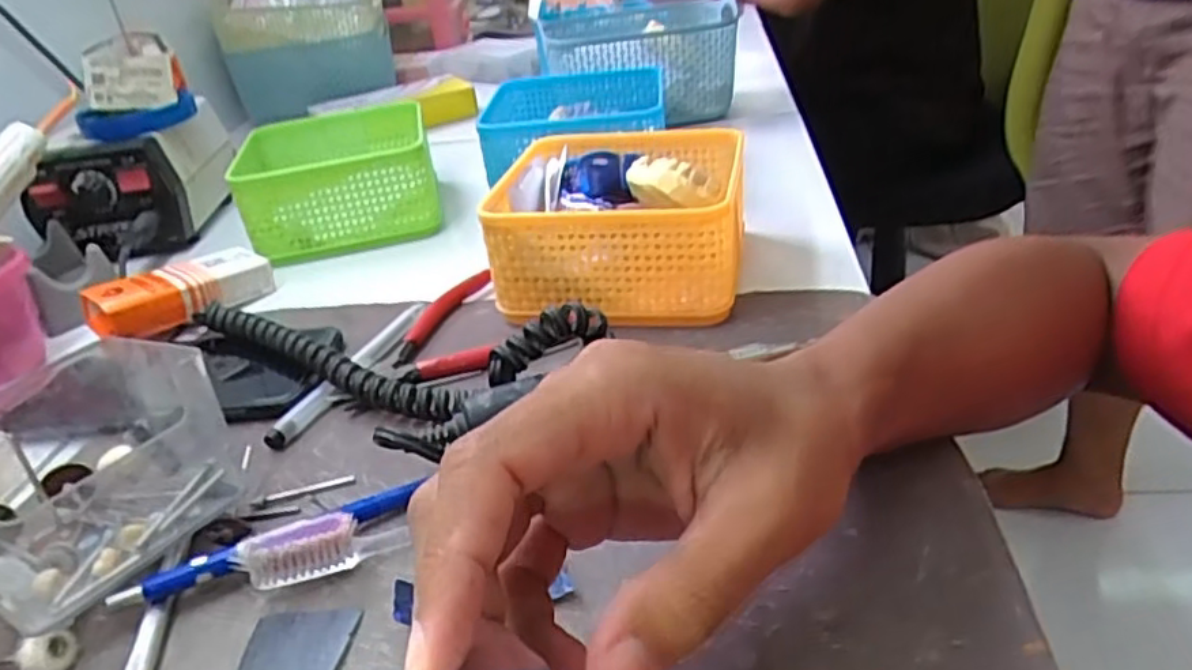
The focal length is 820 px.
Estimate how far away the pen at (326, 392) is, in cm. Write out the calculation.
Opposite edges: (266, 445), (425, 306)
Real size across the line of sight ≈ 10.8 cm
Size in the image = √((425 - 266)² + (445 - 306)²) = 211 px
Distance from the camera = focal length × real size / size in the image = 820 × 10.8 / 211 = 42.0 cm
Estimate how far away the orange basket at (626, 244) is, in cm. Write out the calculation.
Opposite edges: (479, 223), (744, 223)
Real size across the line of sight ≈ 15.1 cm
Size in the image = 744 - 479 = 265 px
Distance from the camera = focal length × real size / size in the image = 820 × 15.1 / 265 = 46.7 cm
